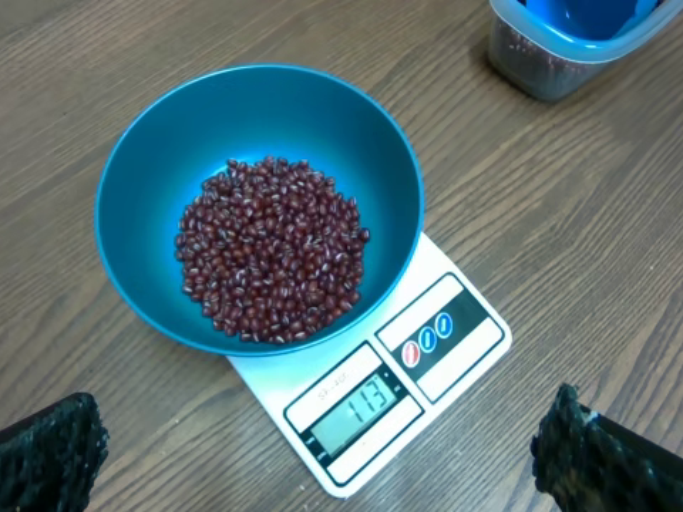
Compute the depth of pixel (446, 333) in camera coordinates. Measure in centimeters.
29.5 centimetres
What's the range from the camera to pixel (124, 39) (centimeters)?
40.6 centimetres
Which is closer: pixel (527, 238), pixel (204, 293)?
pixel (204, 293)
